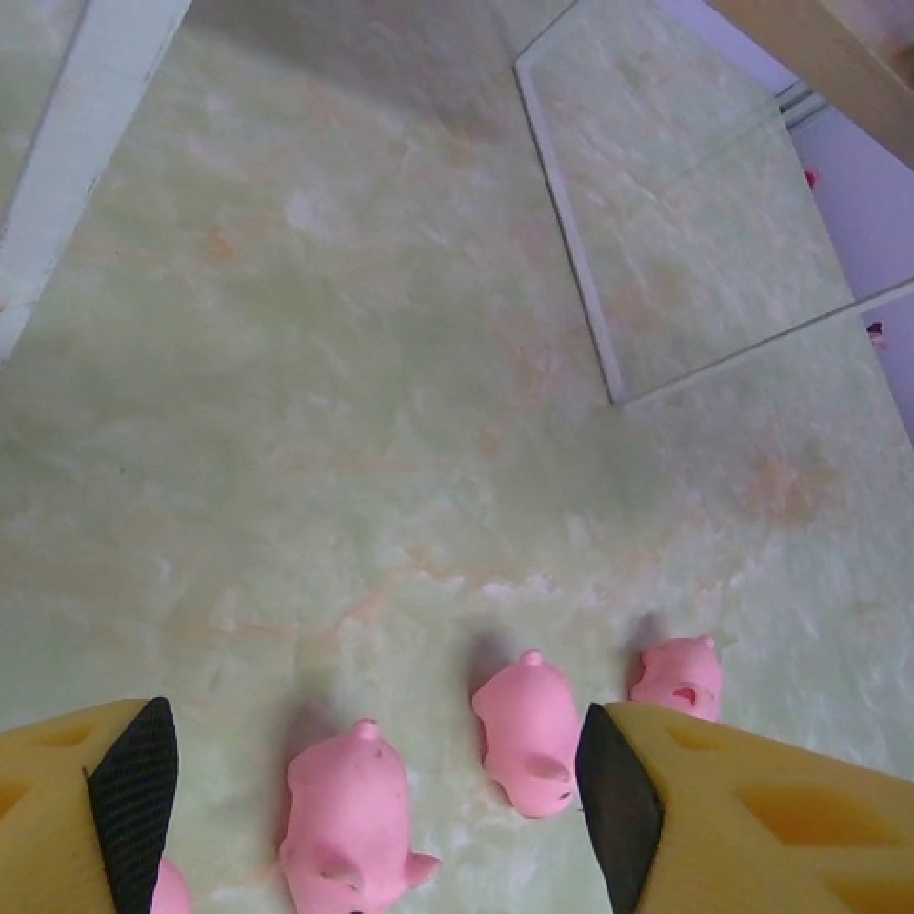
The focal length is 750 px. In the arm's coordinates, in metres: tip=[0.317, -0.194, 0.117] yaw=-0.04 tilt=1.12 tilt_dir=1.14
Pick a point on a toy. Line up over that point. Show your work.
Toy: pixel (347, 861)
Going straight down, the gripper lands at: (100, 748)
Error right in the picture ≈ 0.053 m
Error up in the picture ≈ -0.022 m
Picture right, in the arm's axes = (cos(yaw), sin(yaw)) = (cos(-0.04), sin(-0.04)) = (0.999, -0.040)
Picture up, in the arm's axes = (-sin(yaw), cos(yaw)) = (0.040, 0.999)
Move = error right * picture right + error up * picture up = 0.053 * (0.999, -0.040) + (-0.022) * (0.040, 0.999) = (0.052, -0.024) m
Target = tip + move = (0.317, -0.194) + (0.052, -0.024) = (0.369, -0.218) m
Distance to move = sqrt(0.052^2 + (-0.024)^2) = 0.057 m
Lined up before the move (within 0.02 m)? 0.057 >= 0.02, so no
